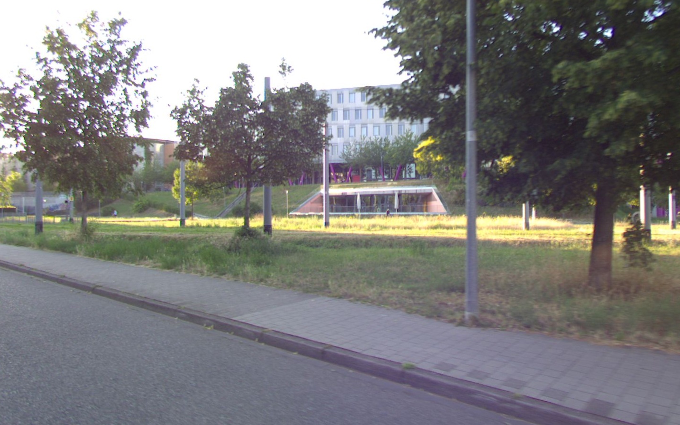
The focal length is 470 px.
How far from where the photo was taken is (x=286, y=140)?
14414 millimetres

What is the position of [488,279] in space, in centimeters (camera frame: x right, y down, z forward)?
(295, 128, 936)

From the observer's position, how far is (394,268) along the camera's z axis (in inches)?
451

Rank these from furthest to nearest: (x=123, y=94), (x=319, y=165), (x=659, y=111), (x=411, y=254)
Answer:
(x=123, y=94) > (x=319, y=165) > (x=411, y=254) > (x=659, y=111)

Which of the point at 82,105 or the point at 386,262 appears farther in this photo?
the point at 82,105

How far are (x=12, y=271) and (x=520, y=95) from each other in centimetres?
1298

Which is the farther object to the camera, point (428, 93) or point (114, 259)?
point (114, 259)

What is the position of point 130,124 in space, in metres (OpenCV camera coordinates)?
(-8.66, -3.53, 19.69)

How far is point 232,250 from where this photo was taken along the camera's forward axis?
46.3ft

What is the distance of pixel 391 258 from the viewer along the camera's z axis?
43.3 ft

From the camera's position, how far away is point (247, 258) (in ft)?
43.9

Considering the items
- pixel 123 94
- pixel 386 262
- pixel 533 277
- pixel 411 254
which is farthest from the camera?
pixel 123 94

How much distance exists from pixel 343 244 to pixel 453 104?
11.7 metres

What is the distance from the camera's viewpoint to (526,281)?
28.2ft

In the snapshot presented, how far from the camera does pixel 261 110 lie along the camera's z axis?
14.5 metres

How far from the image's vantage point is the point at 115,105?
19.1m

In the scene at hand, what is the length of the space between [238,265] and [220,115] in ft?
16.8

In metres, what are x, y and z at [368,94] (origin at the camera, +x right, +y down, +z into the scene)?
(0.41, -1.67, 6.83)

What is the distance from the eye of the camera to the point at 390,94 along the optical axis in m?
6.75

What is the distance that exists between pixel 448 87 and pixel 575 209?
414 centimetres

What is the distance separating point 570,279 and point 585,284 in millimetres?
233

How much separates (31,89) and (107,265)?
9157mm

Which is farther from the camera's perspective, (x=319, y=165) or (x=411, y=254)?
(x=319, y=165)
